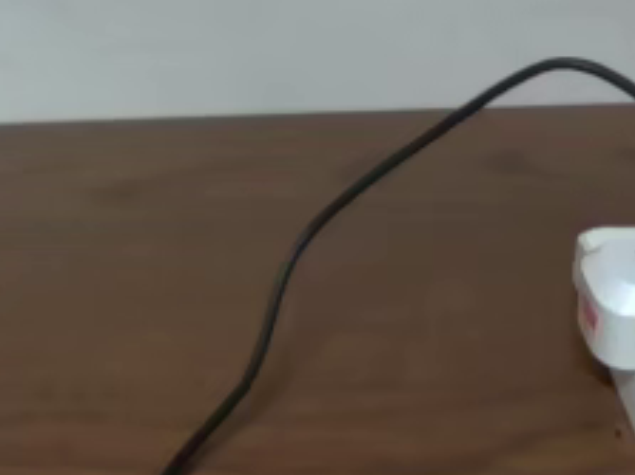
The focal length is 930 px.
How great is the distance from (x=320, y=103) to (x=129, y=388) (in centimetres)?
29.0

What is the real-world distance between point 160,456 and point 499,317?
160mm

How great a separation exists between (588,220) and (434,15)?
185mm

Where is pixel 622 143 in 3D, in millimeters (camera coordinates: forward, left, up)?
(561, -189, 58)

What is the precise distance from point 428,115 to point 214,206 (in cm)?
17.2

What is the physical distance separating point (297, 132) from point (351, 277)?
0.18 meters

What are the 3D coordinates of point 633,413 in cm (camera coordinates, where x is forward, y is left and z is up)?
(34.1, -12.0, -6.7)

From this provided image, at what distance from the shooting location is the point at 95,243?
493mm

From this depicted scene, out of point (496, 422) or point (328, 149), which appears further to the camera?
point (328, 149)

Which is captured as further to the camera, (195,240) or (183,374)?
(195,240)

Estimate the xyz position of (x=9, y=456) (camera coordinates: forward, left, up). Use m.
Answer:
(0.357, 0.116, -0.083)

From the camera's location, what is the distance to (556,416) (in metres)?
0.35

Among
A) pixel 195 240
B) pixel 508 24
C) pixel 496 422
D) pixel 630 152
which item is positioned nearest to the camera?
pixel 496 422

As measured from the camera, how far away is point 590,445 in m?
0.34

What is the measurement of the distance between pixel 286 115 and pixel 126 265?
7.67 inches

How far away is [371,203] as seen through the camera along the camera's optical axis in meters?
0.51

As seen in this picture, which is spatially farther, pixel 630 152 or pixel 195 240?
pixel 630 152

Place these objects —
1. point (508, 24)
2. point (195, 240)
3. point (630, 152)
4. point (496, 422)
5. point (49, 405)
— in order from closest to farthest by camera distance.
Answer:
1. point (496, 422)
2. point (49, 405)
3. point (195, 240)
4. point (630, 152)
5. point (508, 24)

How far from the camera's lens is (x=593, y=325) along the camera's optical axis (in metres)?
0.36

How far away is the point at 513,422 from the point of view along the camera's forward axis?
0.35 m

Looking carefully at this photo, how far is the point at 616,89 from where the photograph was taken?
2.011 feet

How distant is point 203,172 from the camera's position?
1.828 ft

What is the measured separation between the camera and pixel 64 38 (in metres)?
0.60
